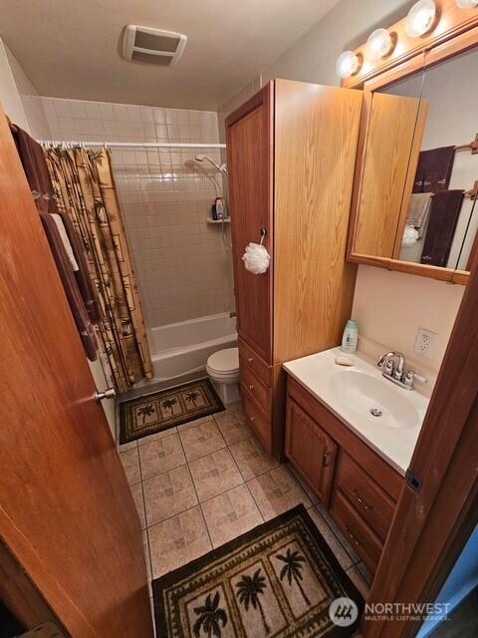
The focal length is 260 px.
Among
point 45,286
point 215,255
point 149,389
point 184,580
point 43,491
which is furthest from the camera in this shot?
point 215,255

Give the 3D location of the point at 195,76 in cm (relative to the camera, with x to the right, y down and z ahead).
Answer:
(-31, -172, 184)

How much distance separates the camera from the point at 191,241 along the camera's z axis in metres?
2.89

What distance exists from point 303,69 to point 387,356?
1.64 metres

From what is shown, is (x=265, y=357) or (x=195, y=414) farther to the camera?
(x=195, y=414)

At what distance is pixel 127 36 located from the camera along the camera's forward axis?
1.36m

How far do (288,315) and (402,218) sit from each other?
25.9 inches

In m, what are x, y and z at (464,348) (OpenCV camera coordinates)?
(0.43, 0.06, 0.49)

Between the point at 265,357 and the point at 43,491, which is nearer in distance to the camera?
the point at 43,491

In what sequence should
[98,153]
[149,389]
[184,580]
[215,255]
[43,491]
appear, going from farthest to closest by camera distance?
[215,255] > [149,389] > [98,153] > [184,580] > [43,491]

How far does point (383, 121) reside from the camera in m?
1.13

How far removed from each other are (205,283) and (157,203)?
980 millimetres

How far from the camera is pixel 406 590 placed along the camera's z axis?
735 millimetres

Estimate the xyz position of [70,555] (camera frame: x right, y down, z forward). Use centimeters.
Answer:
(-32, 45, 49)

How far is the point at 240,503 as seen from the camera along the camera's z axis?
1.51 meters

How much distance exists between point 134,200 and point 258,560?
2924 millimetres

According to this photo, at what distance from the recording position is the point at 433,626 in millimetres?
919

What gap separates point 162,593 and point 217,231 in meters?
2.88

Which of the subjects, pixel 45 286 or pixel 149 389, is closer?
pixel 45 286

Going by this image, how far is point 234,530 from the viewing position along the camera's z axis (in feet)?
4.55

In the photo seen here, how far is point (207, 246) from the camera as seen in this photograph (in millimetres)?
2980

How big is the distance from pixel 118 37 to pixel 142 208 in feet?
4.38

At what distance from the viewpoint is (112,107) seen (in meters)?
2.27
